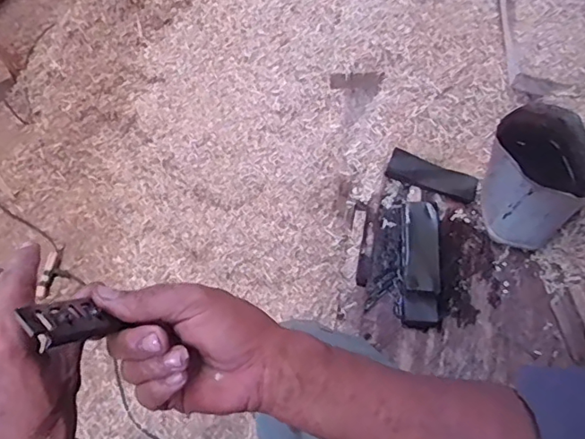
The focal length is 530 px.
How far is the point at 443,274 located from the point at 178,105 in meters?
1.028

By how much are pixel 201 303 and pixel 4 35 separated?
212.9 cm

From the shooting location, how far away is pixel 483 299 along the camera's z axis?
0.820 meters

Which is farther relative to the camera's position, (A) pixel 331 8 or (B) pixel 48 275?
(B) pixel 48 275

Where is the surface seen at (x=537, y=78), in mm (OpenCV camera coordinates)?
(422, -243, 918)

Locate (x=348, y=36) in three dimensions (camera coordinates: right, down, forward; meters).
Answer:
(0.112, -0.370, 1.075)

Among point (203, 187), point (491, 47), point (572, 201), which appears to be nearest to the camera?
point (572, 201)

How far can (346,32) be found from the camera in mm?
1081

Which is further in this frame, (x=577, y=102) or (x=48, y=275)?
(x=48, y=275)

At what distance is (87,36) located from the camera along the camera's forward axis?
164.9cm

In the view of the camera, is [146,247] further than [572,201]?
Yes

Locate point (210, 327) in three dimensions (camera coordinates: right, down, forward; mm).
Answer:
(-54, 72, 354)

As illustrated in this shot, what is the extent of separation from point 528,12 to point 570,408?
839mm

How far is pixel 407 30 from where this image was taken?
102.3 centimetres

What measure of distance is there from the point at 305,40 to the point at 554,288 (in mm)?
811

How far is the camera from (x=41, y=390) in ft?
1.037

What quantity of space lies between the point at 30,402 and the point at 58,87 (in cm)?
162.3

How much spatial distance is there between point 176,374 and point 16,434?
97 mm

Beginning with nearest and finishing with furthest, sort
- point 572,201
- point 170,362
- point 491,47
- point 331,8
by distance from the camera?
point 170,362 → point 572,201 → point 491,47 → point 331,8

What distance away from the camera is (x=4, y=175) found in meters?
1.745

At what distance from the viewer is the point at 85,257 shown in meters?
1.654

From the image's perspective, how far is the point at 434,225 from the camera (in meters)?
0.849

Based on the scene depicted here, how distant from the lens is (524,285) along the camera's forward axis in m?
0.828
